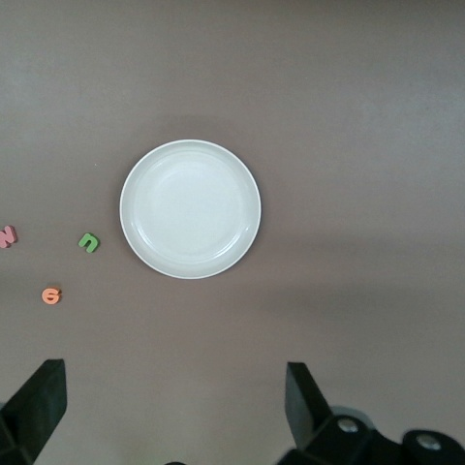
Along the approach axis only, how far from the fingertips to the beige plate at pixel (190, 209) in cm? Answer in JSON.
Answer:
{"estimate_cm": 39}
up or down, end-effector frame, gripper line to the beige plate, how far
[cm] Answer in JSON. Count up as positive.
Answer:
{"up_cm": 5}
